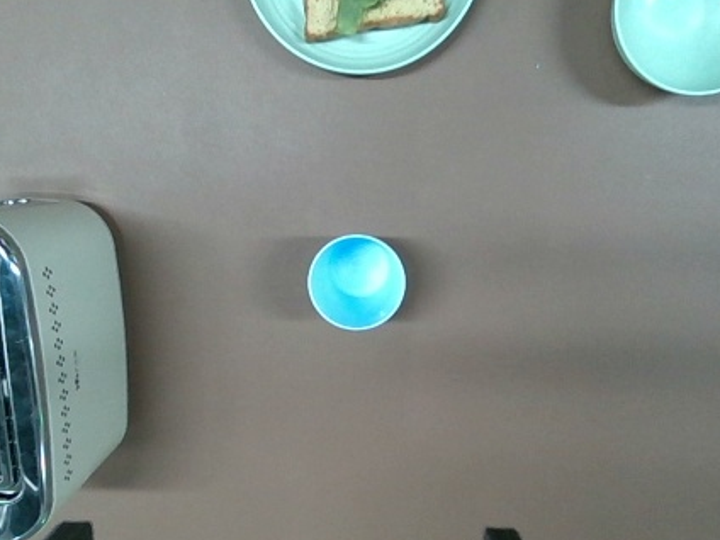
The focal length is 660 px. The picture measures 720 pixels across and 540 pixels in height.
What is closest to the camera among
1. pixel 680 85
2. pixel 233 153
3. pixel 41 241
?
pixel 41 241

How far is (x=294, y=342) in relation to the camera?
2.035ft

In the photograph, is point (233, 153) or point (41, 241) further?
point (233, 153)

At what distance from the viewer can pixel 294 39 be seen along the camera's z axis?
56.7 cm

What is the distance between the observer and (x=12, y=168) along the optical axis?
602mm

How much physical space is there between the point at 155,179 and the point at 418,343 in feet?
0.939

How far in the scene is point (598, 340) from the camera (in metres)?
0.611

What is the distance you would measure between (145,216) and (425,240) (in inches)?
10.20

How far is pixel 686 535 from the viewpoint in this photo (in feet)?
2.088

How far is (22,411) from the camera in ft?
1.494

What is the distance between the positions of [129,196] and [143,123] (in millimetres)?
67

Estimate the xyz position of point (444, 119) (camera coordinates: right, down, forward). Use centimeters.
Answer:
(7.3, -13.0, 58.6)

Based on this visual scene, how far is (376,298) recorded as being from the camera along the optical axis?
1.951 ft

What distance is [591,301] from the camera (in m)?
0.606

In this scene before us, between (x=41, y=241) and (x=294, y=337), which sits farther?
(x=294, y=337)

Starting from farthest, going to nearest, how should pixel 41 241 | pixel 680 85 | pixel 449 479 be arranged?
pixel 449 479 > pixel 680 85 > pixel 41 241

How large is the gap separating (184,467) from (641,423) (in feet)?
1.461

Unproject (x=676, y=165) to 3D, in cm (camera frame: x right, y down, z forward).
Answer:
(27.3, -9.0, 58.5)

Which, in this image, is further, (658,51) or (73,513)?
(73,513)

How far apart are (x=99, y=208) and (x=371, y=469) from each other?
1.181 feet

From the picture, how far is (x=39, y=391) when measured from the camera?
454mm

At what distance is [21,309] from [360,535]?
1.294ft

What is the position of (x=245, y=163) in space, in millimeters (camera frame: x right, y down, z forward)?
(-104, -95, 597)
